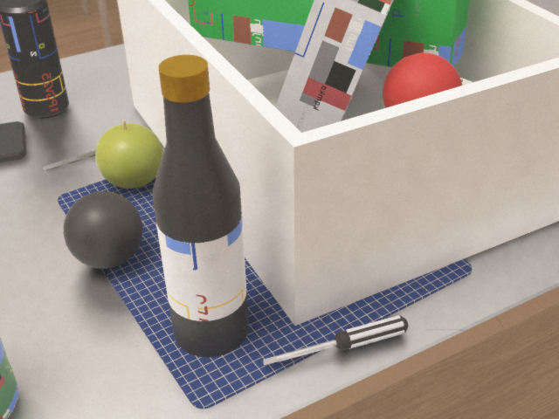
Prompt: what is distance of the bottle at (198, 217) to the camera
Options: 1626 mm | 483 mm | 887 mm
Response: 483 mm

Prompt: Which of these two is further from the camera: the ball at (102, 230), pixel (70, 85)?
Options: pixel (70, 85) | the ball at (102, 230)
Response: pixel (70, 85)

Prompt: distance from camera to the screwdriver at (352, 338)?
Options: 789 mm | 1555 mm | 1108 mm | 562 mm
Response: 562 mm

